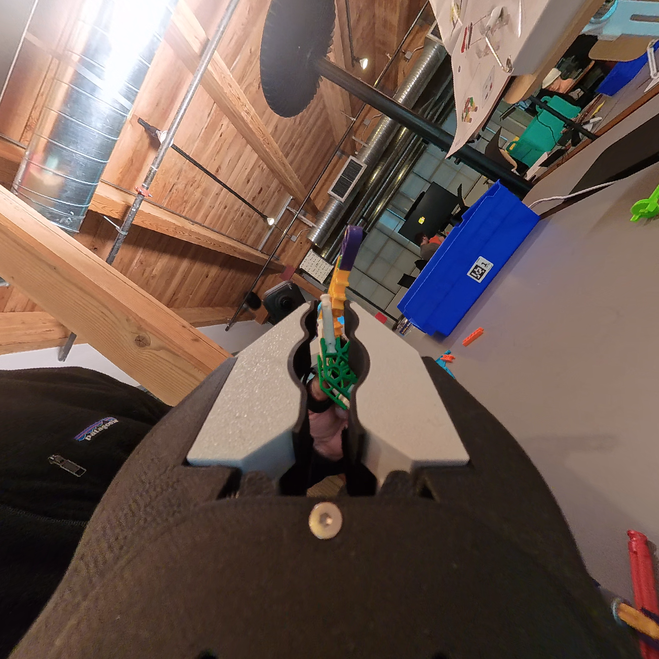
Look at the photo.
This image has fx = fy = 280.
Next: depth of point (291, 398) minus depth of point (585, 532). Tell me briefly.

Roughly -6 cm.

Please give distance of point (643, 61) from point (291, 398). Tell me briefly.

Around 288 cm.

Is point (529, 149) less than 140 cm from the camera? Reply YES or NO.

NO

